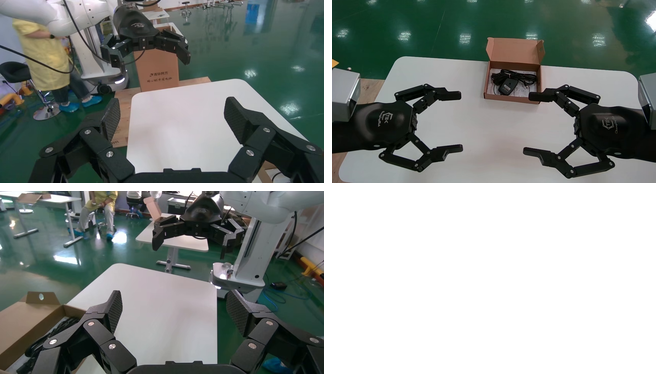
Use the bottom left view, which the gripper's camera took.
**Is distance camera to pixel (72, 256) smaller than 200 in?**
yes

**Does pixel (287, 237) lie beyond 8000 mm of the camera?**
no

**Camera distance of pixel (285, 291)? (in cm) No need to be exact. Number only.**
248

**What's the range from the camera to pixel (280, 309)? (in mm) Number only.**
2115

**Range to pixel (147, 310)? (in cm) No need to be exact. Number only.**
67

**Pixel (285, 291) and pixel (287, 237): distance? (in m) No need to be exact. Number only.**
1.52

